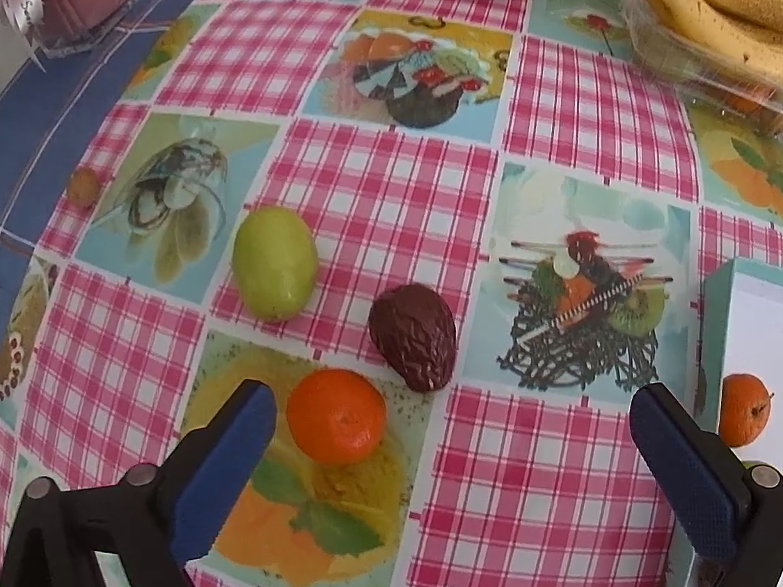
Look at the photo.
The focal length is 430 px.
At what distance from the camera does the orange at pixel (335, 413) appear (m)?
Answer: about 0.144 meters
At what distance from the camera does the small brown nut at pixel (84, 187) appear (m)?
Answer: about 0.191 meters
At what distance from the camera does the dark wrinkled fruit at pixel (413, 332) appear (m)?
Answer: about 0.162 meters
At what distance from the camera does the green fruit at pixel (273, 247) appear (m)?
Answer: about 0.164 meters
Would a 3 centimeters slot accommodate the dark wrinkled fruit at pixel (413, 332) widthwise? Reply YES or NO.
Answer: NO
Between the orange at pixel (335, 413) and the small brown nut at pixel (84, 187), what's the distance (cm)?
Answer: about 21.6 centimeters
